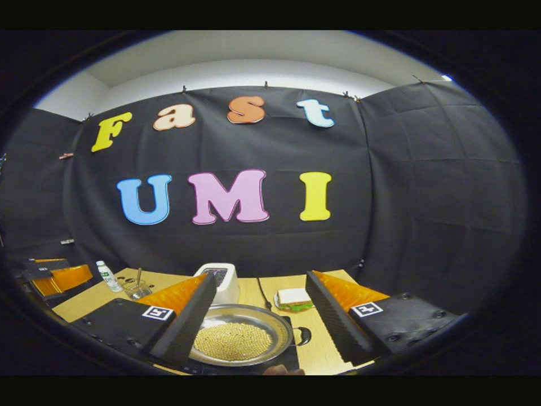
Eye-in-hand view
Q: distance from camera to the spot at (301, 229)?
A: The z-distance from the camera to the spot at (301, 229) is 78.2 cm.
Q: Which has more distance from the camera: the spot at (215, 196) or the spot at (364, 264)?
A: Of the spot at (364, 264) and the spot at (215, 196), the camera is farther from the spot at (364, 264).
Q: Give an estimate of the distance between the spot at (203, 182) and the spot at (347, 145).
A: From the spot at (203, 182) to the spot at (347, 145) it is 74.2 cm.
